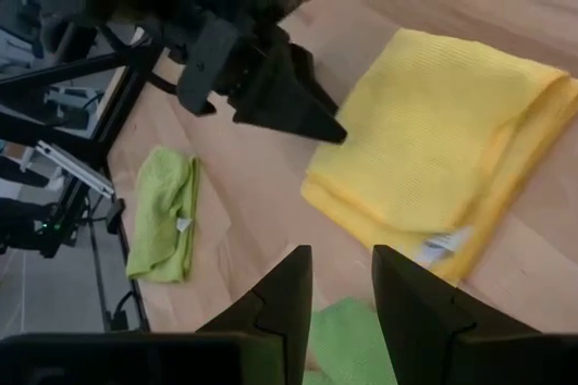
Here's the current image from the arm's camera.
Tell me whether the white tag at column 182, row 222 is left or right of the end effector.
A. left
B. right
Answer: A
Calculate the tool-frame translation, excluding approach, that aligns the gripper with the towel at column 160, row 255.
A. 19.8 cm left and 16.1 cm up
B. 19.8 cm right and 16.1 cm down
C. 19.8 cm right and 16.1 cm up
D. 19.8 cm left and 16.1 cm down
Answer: D
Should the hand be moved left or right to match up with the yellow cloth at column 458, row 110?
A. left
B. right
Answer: B
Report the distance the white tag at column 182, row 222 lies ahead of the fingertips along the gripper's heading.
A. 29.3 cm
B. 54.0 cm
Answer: A
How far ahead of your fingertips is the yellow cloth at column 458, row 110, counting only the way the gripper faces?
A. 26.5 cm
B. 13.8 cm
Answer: B
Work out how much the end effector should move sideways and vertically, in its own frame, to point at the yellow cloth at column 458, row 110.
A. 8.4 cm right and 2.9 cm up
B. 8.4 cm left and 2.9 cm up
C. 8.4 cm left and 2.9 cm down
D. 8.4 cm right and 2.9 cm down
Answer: A
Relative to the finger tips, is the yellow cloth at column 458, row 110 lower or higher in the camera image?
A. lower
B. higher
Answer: B
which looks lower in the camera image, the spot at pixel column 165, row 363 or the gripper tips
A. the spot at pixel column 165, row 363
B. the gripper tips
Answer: A
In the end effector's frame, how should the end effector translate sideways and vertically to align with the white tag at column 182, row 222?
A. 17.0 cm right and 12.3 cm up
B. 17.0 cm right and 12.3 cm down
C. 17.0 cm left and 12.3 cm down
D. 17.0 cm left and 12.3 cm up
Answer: C
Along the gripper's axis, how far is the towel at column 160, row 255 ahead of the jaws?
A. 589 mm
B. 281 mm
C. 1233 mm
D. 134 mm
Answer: B
